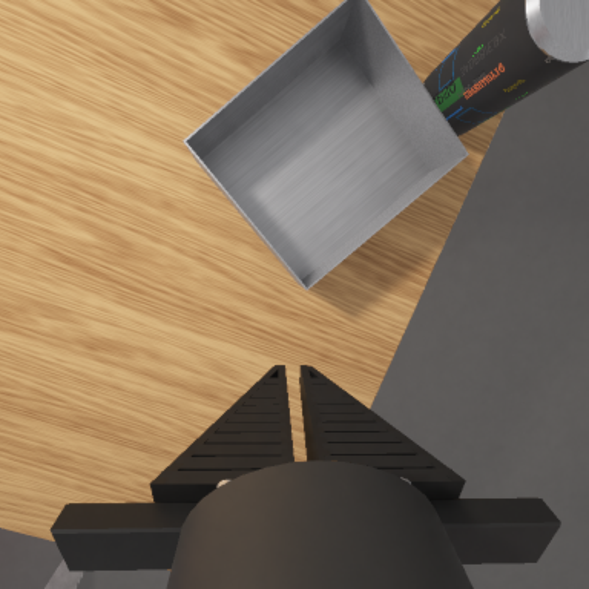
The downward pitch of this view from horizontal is 79 degrees.
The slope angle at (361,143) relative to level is 0 degrees.
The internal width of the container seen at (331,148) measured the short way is 150 millimeters.
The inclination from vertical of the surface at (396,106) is 2 degrees.
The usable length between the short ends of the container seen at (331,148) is 174 millimeters.
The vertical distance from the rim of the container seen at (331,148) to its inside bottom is 51 millimeters.
